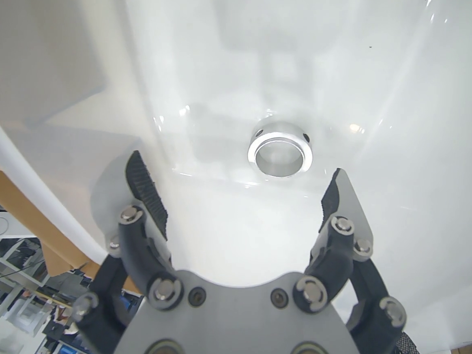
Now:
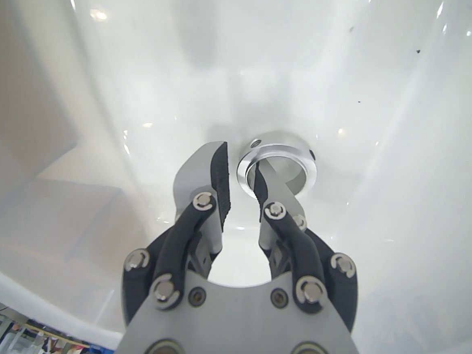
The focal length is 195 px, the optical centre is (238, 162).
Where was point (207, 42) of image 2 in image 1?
out of view
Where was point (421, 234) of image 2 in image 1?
[423, 199]
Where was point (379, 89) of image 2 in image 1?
[388, 36]
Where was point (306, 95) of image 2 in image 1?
[320, 41]
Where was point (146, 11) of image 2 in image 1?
out of view
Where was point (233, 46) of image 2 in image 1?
out of view
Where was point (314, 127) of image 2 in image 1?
[326, 74]
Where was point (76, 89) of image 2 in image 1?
[108, 32]
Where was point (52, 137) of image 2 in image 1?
[84, 77]
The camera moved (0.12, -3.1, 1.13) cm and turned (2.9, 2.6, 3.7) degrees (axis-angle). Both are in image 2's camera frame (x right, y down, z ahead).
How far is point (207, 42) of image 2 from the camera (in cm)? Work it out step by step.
Match in image 1: out of view, so can't triangulate
Estimated depth ≈ 9.3 cm
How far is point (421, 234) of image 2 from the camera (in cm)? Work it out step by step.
Match in image 1: (423, 199)
Lens distortion: too large to triangulate
Estimated depth ≈ 15.6 cm
